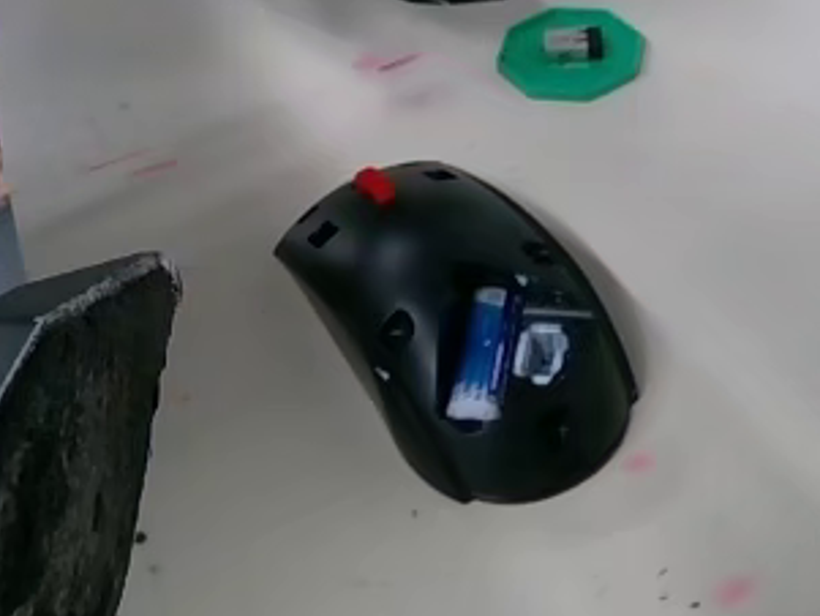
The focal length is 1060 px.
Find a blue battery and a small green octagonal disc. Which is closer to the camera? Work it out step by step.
Blue battery: pixel (478, 391), depth ~ 24.2 cm
Small green octagonal disc: pixel (543, 77), depth ~ 34.1 cm
Compare the depths: 24.2 < 34.1
Answer: blue battery
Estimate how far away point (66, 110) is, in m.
0.374
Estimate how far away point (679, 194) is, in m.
0.302
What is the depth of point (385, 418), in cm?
25.5
